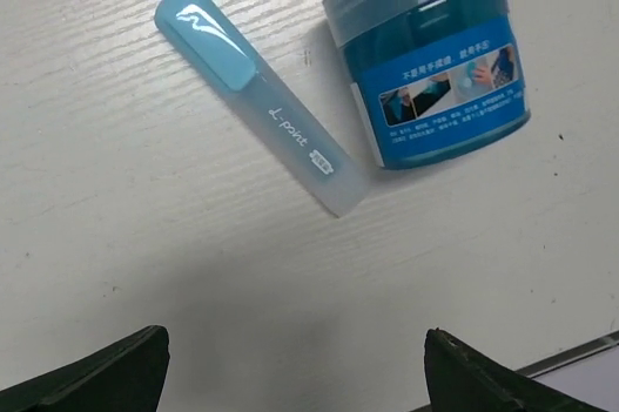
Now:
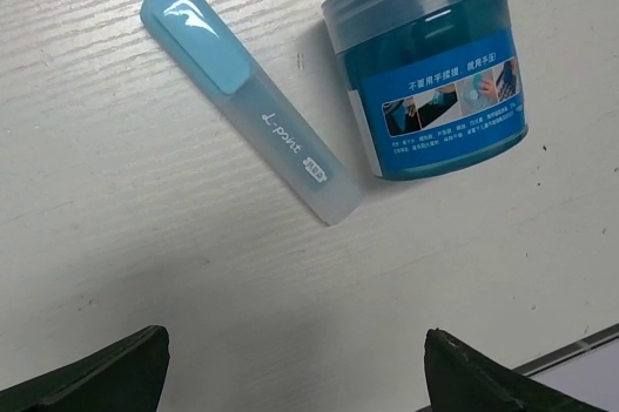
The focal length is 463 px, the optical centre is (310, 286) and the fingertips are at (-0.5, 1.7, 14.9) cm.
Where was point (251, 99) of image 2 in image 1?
[258, 95]
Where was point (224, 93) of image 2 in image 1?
[233, 90]
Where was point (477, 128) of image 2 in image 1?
[472, 115]
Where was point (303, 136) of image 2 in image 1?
[309, 130]
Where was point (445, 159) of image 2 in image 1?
[442, 147]
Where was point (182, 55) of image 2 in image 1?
[193, 56]
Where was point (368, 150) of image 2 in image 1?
[371, 141]
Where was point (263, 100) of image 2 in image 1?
[269, 96]
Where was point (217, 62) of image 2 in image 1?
[225, 62]
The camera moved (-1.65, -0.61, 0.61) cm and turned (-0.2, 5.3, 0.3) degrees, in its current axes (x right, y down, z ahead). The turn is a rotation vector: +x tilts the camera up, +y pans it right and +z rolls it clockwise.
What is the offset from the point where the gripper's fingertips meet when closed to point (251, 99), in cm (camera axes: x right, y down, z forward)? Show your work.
Match in image 1: (258, 95)
Lens distortion: small
Corrected for the turn = (258, 95) rotated by (0.2, -5.3, -0.3) degrees = (213, 91)
Shift in x = 213 − 251 = -38 px
Pixels from centre = 213 − 310 = -97 px
Depth = (focal length × move right − pixels from centre × move ahead) ÷ shift = (463 × (-1.65) − (-97) × 0.61) ÷ (-38) = (-763.95 − (-59.17)) ÷ (-38) = -704.78 ÷ (-38) = 18.5 cm
Right of the camera = (x − centre x) × depth ÷ focal length = (251 − 310) × 18.5 ÷ 463 = -2.4 cm
Down from the camera = (y − centre y) × depth ÷ focal length = (99 − 286) × 18.5 ÷ 463 = -7.5 cm
From the fingertips = (right, down, depth) − fingertips = (-2.4, -7.5, 18.5) − (-0.5, 1.7, 14.9) = (-1.9, -9.2, 3.6) cm
Is that point where the fingertips would close? no
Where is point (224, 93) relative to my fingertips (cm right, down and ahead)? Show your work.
Match in image 1: (233, 90)
Lens distortion: small
Corrected for the turn = (233, 90) rotated by (0.2, -5.3, -0.3) degrees = (187, 85)
Shift in x = 187 − 224 = -37 px
Pixels from centre = 187 − 310 = -123 px
Depth = (focal length × move right − pixels from centre × move ahead) ÷ shift = (463 × (-1.65) − (-123) × 0.61) ÷ (-37) = (-763.95 − (-75.03)) ÷ (-37) = -688.92 ÷ (-37) = 18.6 cm
Right of the camera = (x − centre x) × depth ÷ focal length = (224 − 310) × 18.6 ÷ 463 = -3.5 cm
Down from the camera = (y − centre y) × depth ÷ focal length = (93 − 286) × 18.6 ÷ 463 = -7.8 cm
From the fingertips = (right, down, depth) − fingertips = (-3.5, -7.8, 18.6) − (-0.5, 1.7, 14.9) = (-3.0, -9.5, 3.7) cm
Is that point where the fingertips would close? no
